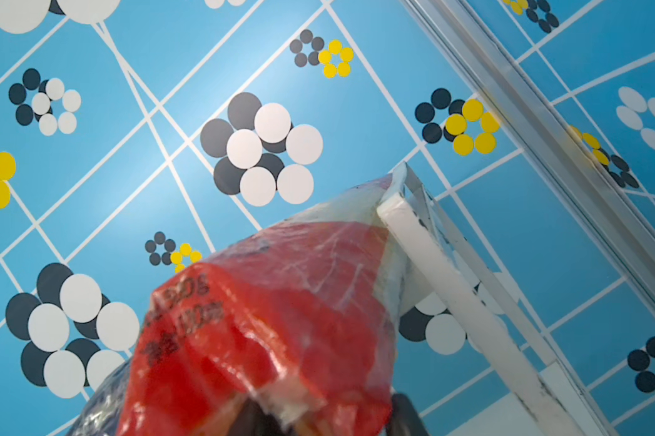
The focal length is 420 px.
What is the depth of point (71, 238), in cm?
50.7
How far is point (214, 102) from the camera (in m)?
0.476
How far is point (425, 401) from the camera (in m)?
0.452
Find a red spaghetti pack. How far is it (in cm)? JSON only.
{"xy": [271, 324], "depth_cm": 8.3}
